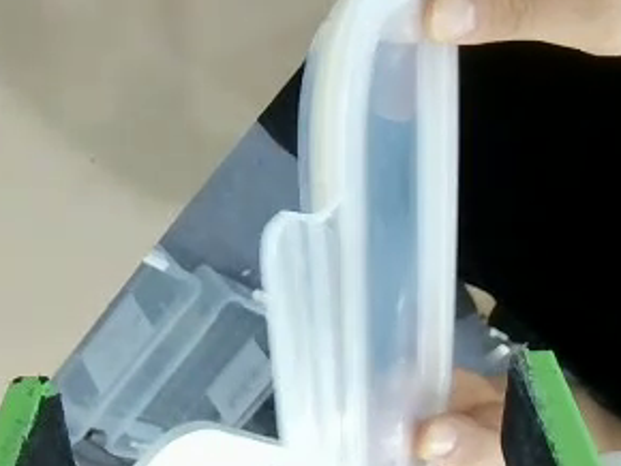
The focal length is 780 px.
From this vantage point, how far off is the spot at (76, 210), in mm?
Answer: 564 mm
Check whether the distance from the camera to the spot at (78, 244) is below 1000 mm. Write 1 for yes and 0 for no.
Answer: 1
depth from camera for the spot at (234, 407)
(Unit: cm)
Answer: 211.2 cm
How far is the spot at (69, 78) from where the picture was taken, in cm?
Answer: 50.4 cm
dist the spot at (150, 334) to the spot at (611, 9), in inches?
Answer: 66.3 in
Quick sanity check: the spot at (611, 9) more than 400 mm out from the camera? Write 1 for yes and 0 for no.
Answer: 0
